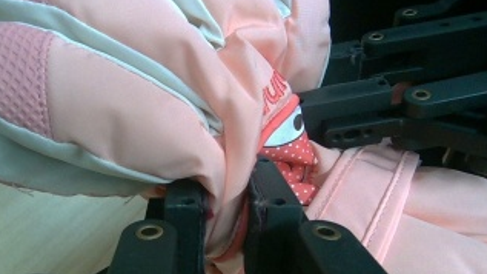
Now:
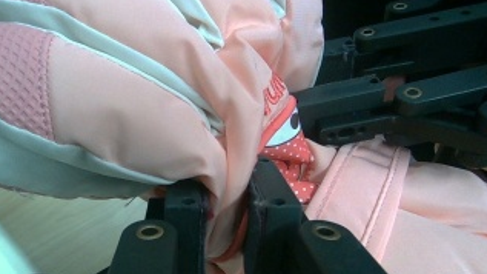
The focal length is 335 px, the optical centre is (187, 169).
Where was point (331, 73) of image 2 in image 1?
moved
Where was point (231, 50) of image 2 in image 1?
moved
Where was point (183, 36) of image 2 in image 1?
moved
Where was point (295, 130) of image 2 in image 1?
moved
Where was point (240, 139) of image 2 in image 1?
moved
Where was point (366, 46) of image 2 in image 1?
moved
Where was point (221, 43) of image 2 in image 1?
moved
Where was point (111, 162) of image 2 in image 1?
moved
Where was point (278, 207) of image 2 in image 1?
on the gripper
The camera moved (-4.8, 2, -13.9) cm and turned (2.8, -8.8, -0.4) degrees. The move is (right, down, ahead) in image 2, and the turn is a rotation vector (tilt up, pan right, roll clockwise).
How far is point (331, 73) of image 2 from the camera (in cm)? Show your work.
Match in image 1: it moved, so can't triangulate
Estimated depth ≈ 13.6 cm
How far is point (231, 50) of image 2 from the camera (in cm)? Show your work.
Match in image 1: it moved, so can't triangulate
Estimated depth ≈ 8.9 cm
